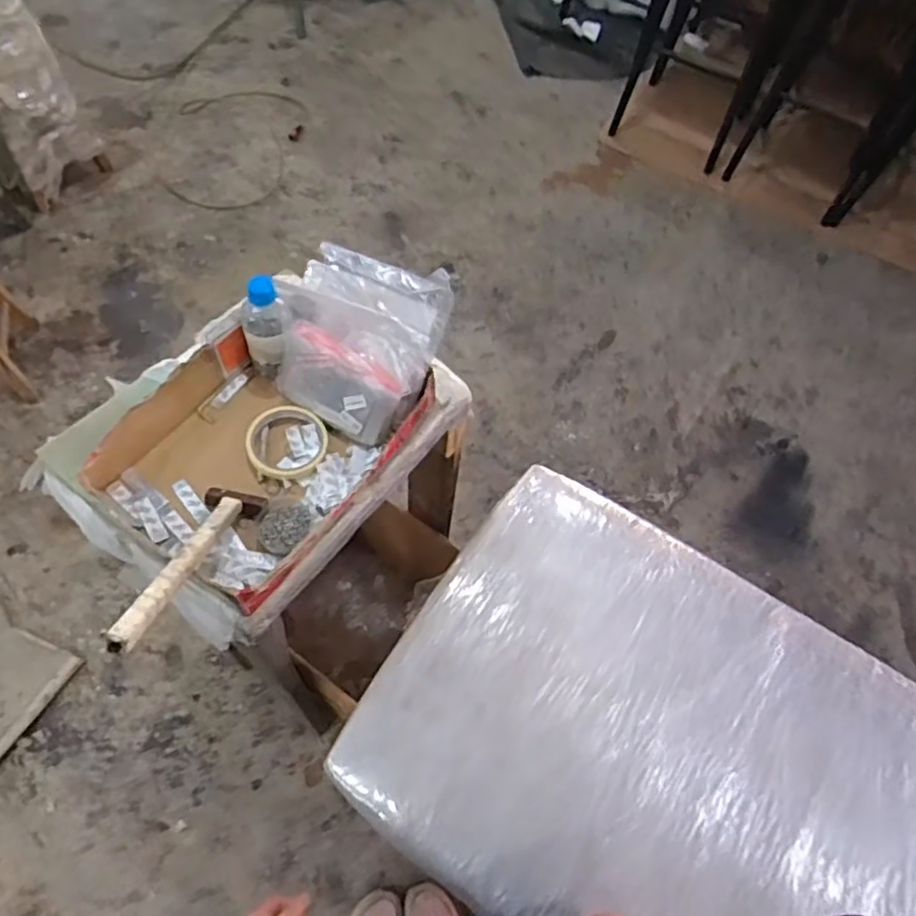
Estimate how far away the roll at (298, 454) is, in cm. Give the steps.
Opposite edges: (244, 442), (329, 442)
Actual size across the view: about 9.9 cm
Size in the image = 329 - 244 = 85 px
Focal length: about 650 px
Distance = focal length * actual size / size in the image = 650 * 9.9 / 85 = 75.7 cm
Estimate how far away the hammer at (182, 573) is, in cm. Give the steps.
Opposite edges: (241, 500), (109, 650)
Actual size across the view: about 18.9 cm
Size in the image = sqrt((241 - 109)^2 + (650 - 500)^2) = 200 px
Distance = focal length * actual size / size in the image = 650 * 18.9 / 200 = 61.4 cm
